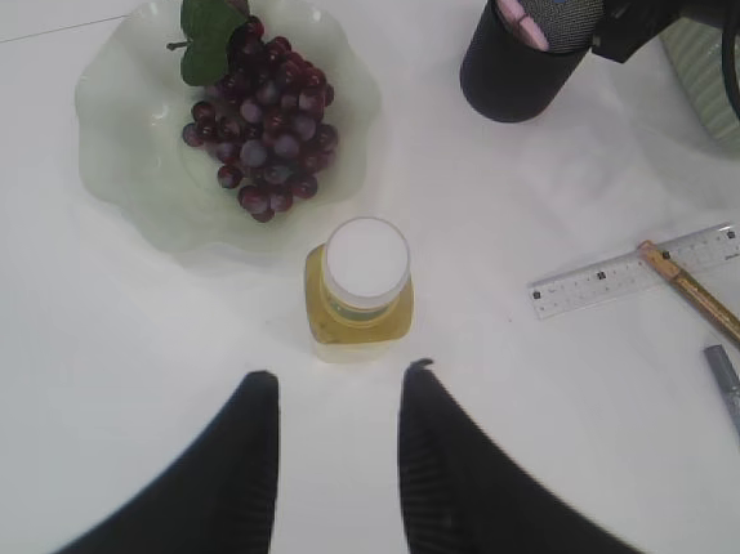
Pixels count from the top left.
**Question:** Is the gripper's horizontal pixel coordinate larger or smaller than the grape located at <228, 174>'s, when x is measured from the right edge of the camera image?
Options: larger | smaller
**Answer:** smaller

**Question:** If a person described the grape located at <228, 174> as being to the left of the bottle located at <357, 273> here, did they get it right?
Options: no | yes
**Answer:** yes

**Question:** If the photo is cropped starting at the upper edge, would the bottle located at <357, 273> be removed before the grape located at <228, 174>?
Options: no | yes
**Answer:** no

